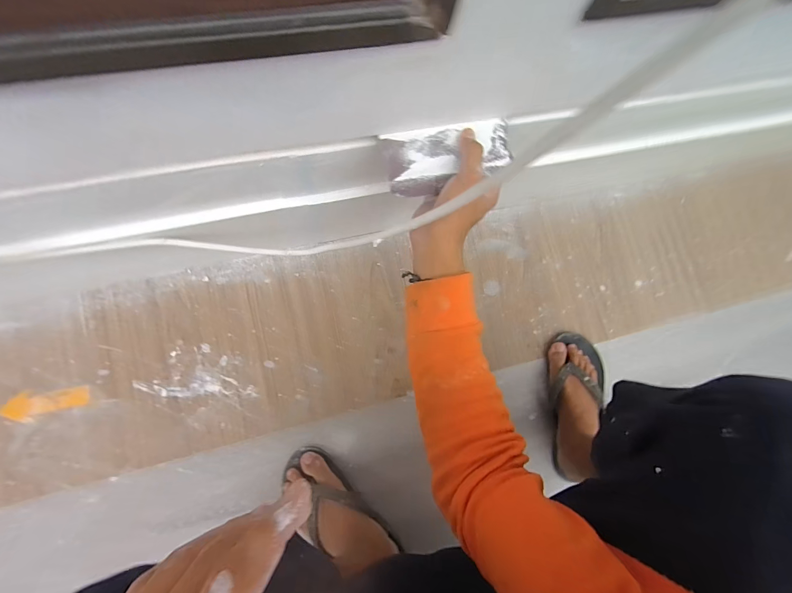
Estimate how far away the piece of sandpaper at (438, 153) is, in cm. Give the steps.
Edges: (388, 168), (509, 149)
True size ≈ 13.0 cm
Size in pixels = √((509 − 388)² + (168 − 149)²) = 122 px
Focal length ≈ 330 px
Depth = focal length × true size / size in pixels = 330 × 13.0 / 122 = 35.2 cm
